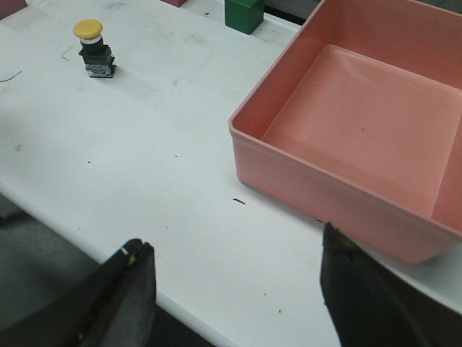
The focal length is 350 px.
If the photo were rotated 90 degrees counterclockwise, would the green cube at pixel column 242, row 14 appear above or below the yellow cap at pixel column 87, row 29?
above
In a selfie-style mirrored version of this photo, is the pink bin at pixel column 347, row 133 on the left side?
yes
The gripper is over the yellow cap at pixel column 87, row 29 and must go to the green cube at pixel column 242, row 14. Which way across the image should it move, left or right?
right
